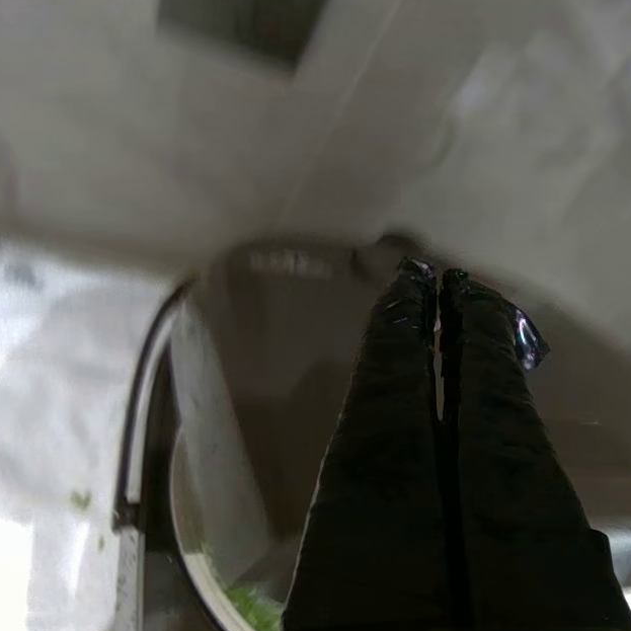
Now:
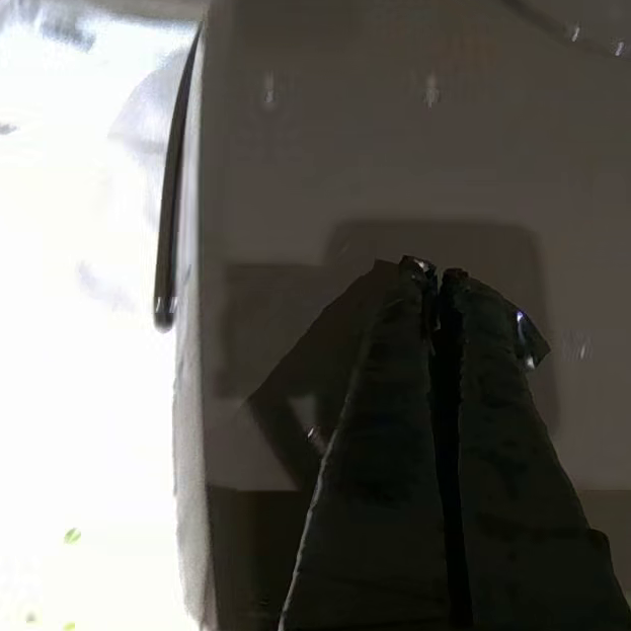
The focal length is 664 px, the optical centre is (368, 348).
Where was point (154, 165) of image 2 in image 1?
[85, 386]
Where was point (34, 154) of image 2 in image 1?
out of view
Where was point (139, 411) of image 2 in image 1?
[55, 589]
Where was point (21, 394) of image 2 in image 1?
out of view
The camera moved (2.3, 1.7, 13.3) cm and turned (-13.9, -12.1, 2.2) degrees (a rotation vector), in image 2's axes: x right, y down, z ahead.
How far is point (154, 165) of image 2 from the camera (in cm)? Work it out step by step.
Match in image 1: (85, 386)
Lens distortion: small
Without the rotation = (85, 386) rotated by (13.9, 12.1, -2.2) degrees = (236, 233)
Parallax in x = 236 - 154 = 82 px
Pixels from centre = 236 - 368 = -132 px
Depth = (focal length × move right - pixels from centre × move ahead) / parallax = (664 × 2.3 - (-132) × 13.3) / 82 = (1527.2 - (-1755.6)) / 82 = 3282.8 / 82 = 40.0 cm
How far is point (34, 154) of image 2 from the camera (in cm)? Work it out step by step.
Match in image 1: out of view, so can't triangulate
Depth by eye ≈ 39.7 cm
